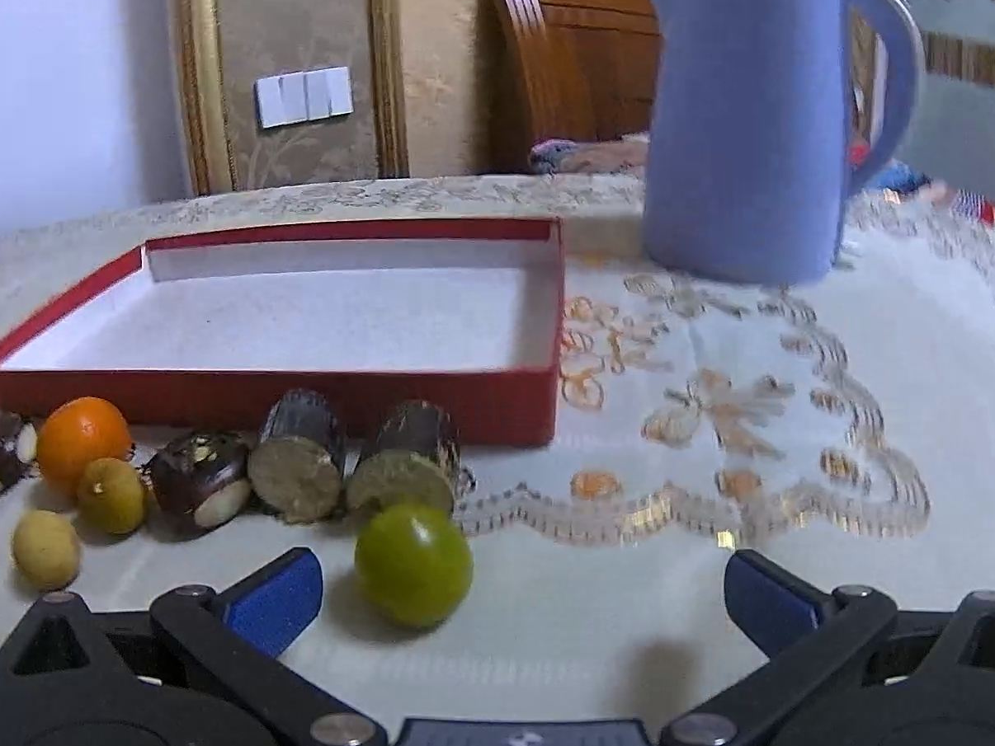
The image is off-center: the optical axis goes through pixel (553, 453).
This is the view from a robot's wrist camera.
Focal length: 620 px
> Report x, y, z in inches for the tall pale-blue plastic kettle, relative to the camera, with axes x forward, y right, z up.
(13.9, 5.7, 5.6)
